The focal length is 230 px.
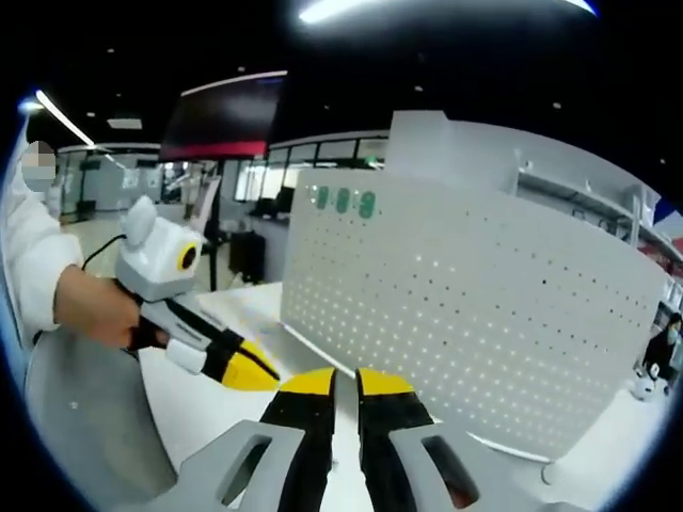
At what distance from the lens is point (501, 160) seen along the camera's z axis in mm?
1987

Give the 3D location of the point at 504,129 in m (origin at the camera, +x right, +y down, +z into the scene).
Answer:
(1.915, -1.622, 1.862)

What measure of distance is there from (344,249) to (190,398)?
0.37m

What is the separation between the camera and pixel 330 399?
2.96 inches

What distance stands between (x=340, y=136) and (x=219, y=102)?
3.88 meters

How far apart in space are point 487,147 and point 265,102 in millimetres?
2598

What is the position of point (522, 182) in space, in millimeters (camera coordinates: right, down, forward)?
(1779, -815, 1652)

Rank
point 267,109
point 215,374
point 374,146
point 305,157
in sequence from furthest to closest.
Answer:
point 305,157
point 374,146
point 267,109
point 215,374

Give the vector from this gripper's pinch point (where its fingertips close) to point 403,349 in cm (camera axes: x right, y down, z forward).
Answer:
(8.1, 8.0, 20.4)

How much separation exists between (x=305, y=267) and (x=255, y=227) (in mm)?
2601

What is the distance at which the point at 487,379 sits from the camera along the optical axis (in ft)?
0.81

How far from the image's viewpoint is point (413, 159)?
2.58 metres

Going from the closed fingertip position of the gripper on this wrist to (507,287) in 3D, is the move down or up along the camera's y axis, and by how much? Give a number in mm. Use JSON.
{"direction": "up", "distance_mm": 25}

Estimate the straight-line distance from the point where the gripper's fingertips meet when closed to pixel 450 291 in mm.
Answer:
203

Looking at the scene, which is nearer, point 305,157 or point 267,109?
point 267,109

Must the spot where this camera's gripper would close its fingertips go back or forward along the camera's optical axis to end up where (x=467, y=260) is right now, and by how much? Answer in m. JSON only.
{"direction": "forward", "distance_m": 0.136}

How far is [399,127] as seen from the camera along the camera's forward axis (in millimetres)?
2593

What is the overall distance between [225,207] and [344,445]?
209.54 inches

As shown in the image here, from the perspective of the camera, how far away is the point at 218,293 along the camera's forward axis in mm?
603

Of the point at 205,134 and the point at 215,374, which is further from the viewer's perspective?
the point at 205,134

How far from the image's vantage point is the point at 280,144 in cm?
481.9

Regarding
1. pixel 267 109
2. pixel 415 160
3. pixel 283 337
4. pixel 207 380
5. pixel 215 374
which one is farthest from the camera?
pixel 415 160

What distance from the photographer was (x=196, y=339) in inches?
5.56

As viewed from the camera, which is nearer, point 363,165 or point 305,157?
point 363,165

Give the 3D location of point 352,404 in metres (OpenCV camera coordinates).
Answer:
(0.012, 0.238, 0.329)

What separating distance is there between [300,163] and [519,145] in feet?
13.95

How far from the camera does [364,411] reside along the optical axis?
0.232ft
